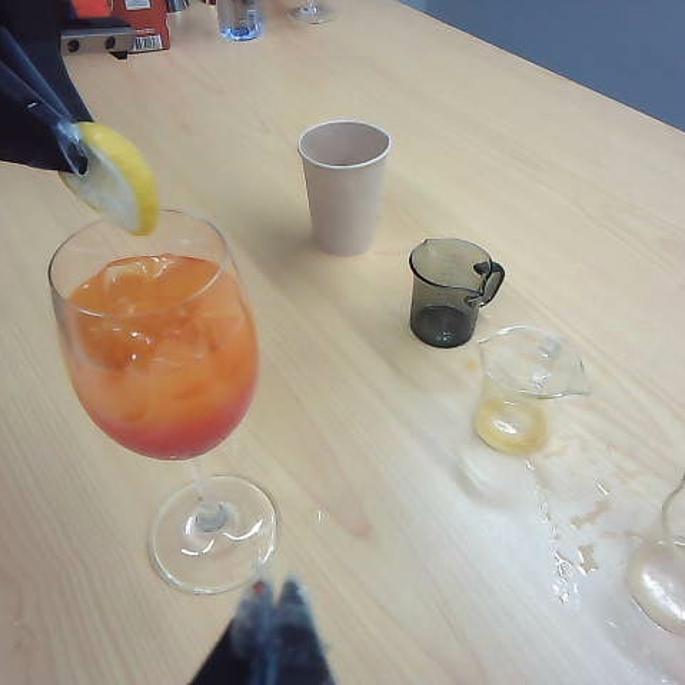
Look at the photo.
Prompt: How far do I need to slide sideways to line up with the lemon slice? Report lengths in cm.
Response: left by 7.4

Prompt: how much up/down does the arm need to go, in the tool frame, to face the lemon slice straight on
Report lengths in cm.
Response: up by 0.7

Prompt: How far away from the viewer does the lemon slice sit? Report lengths in cm. Number only.
Response: 23.4

